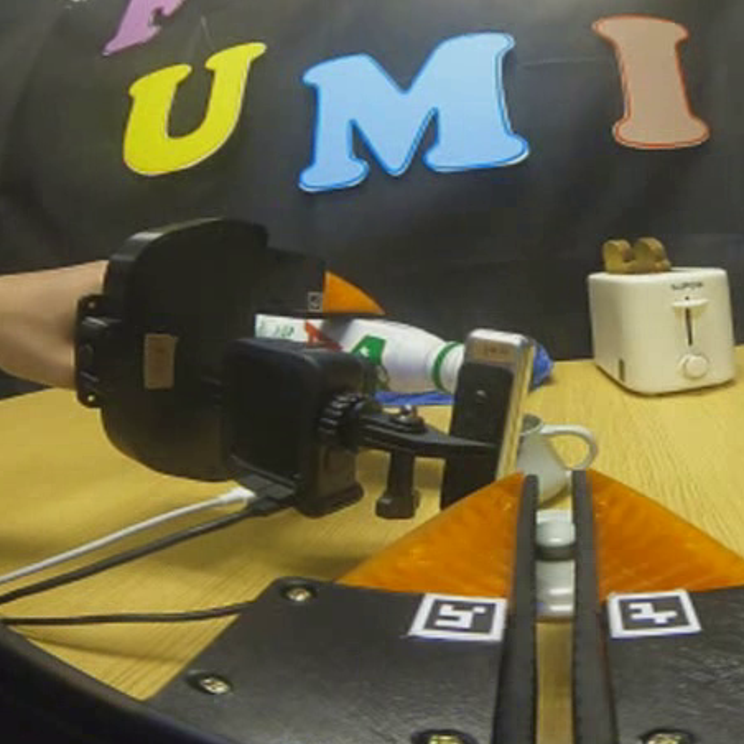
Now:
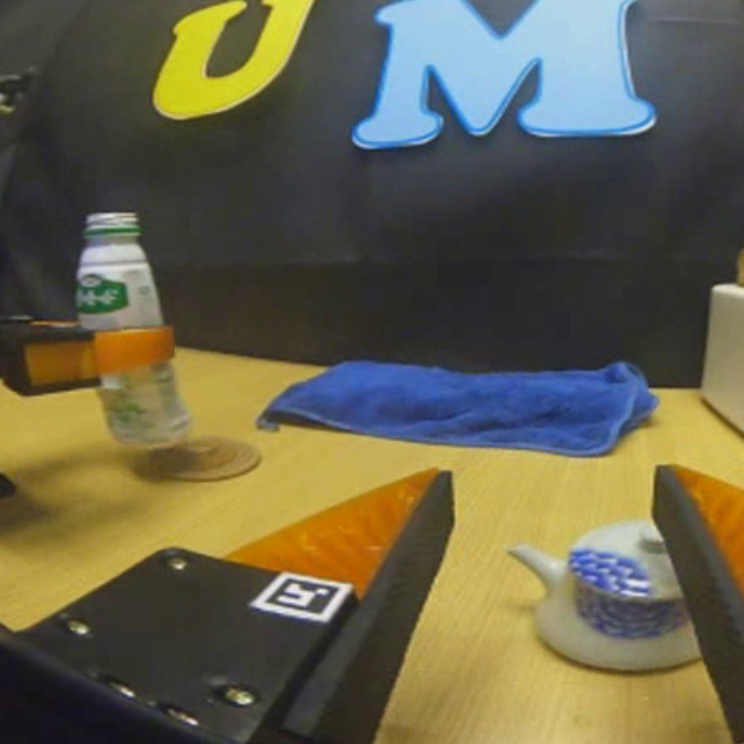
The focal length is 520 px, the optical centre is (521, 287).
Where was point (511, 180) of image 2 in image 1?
[425, 207]
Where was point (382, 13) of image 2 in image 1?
[309, 75]
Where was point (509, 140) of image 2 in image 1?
[420, 177]
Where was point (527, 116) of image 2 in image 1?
[431, 156]
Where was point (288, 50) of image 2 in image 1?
[236, 112]
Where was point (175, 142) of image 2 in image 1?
[148, 194]
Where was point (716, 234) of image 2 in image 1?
[591, 234]
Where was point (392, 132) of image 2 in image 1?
[329, 177]
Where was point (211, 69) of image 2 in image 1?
[171, 130]
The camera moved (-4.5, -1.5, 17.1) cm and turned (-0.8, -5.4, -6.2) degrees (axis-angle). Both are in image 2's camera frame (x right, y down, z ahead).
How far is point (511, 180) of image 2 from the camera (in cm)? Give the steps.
Same point in image 1: (425, 207)
Lens distortion: too large to triangulate
Depth by eye ≈ 60.2 cm
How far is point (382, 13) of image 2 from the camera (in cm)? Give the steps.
Same point in image 1: (309, 75)
Lens distortion: too large to triangulate
Depth by eye ≈ 63.5 cm
